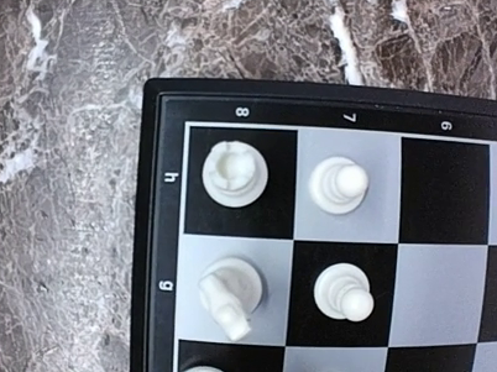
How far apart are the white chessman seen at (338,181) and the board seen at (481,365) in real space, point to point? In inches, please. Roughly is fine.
Approximately 3in.
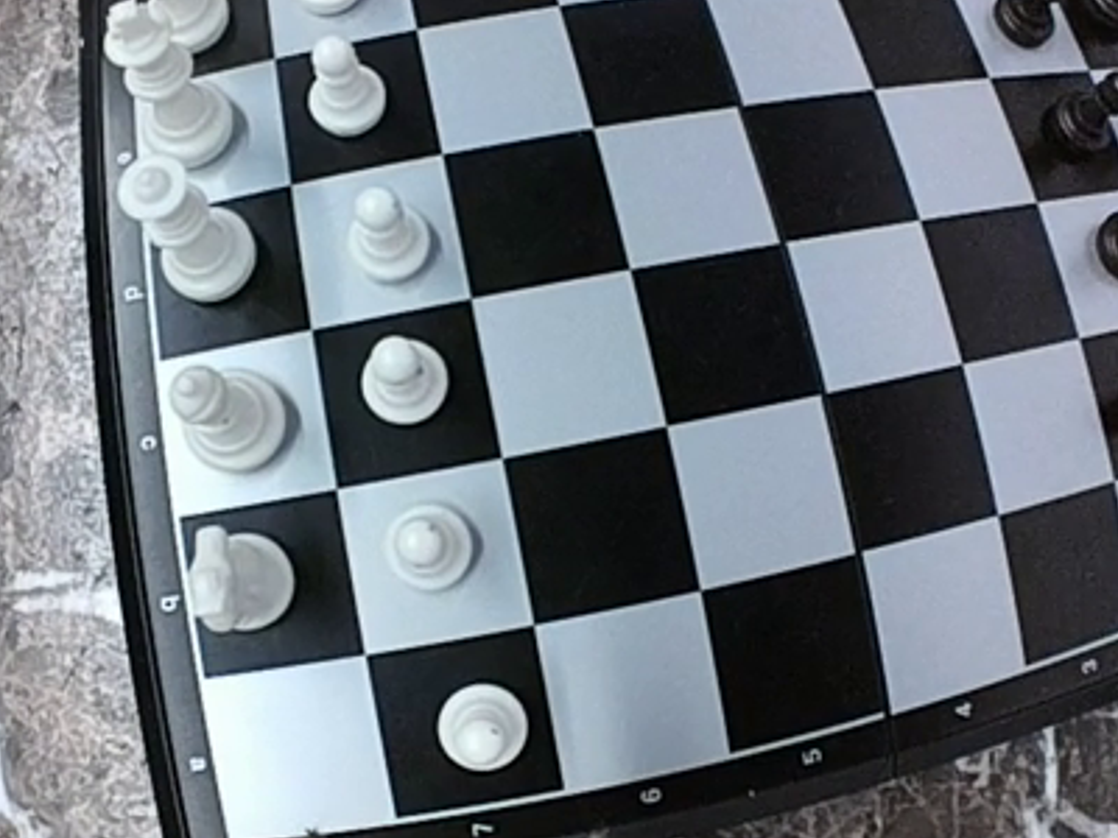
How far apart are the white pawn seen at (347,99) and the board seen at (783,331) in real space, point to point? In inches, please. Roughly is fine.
Approximately 4in.
